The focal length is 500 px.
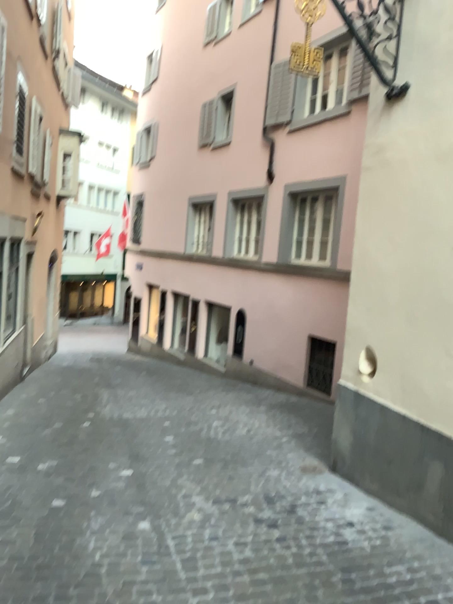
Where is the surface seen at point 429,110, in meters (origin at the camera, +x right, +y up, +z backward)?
(1.53, 1.44, -3.82)

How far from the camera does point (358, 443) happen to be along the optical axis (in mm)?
4520

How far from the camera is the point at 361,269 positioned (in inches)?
183

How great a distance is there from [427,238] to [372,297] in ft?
2.75

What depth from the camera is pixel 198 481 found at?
175 inches

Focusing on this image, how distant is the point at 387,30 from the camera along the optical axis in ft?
13.9

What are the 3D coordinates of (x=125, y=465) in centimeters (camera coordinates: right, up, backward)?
(-98, -157, -480)

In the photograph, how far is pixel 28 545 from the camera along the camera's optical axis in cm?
320

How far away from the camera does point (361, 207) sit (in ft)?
15.1

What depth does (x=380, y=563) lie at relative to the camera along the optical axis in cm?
315

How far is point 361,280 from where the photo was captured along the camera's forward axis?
4.66 m

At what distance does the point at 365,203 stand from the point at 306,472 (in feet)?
8.40

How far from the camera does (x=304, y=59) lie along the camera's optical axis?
13.6 feet

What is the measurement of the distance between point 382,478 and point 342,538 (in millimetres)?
831

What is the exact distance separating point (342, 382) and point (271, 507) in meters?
1.42

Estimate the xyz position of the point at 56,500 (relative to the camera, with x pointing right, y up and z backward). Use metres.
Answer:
(-1.34, -1.57, -3.95)

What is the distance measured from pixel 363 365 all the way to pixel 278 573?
205 cm

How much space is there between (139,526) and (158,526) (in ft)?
0.44
